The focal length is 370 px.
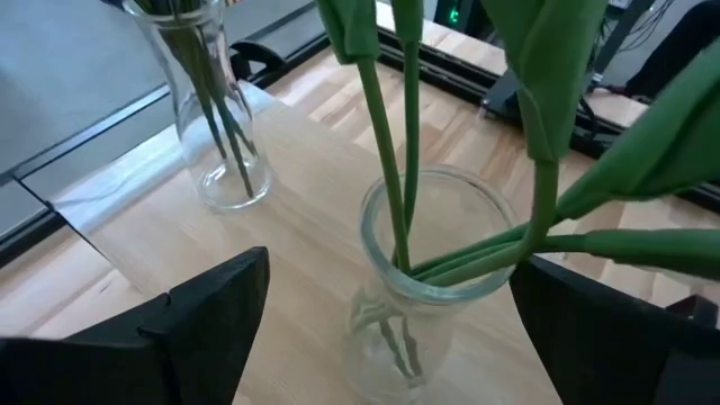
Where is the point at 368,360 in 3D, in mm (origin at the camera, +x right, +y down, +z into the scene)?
(4, 92, 216)

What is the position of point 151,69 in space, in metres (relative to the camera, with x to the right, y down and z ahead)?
(-1.149, -0.743, 1.967)

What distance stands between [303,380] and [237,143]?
154 mm

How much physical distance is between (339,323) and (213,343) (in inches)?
6.34

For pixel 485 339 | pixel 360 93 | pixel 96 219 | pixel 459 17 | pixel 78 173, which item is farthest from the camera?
pixel 459 17

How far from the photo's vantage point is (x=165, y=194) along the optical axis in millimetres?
280

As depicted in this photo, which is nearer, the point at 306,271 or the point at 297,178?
the point at 306,271

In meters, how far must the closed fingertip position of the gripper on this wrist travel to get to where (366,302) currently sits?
0.135

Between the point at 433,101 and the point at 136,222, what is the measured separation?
473mm

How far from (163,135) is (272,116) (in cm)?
9.5

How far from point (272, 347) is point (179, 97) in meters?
0.158

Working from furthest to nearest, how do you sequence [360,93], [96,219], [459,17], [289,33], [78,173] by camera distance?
1. [289,33]
2. [459,17]
3. [360,93]
4. [78,173]
5. [96,219]

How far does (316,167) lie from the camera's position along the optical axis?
0.304 m

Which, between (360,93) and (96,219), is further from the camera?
(360,93)

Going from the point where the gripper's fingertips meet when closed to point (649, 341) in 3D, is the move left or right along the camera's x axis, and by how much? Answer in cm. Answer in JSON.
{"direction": "right", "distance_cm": 3.9}

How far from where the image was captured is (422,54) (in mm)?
664

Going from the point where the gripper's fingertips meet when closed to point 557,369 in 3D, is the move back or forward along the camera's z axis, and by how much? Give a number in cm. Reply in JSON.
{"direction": "back", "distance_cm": 2.4}

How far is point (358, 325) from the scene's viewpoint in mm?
228

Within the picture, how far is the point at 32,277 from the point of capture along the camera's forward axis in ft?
1.259

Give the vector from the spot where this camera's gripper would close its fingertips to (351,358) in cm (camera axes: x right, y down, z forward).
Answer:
(-1.6, 7.2, 10.6)

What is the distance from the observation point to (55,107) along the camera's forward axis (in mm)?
1749

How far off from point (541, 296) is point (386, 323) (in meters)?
0.150

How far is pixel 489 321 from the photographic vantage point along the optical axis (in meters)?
0.232

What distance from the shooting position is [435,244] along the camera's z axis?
0.267 m

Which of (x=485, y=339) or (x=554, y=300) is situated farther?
(x=485, y=339)

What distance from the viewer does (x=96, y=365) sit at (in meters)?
0.045

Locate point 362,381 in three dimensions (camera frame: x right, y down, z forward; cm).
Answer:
(0.0, 10.1, 20.8)
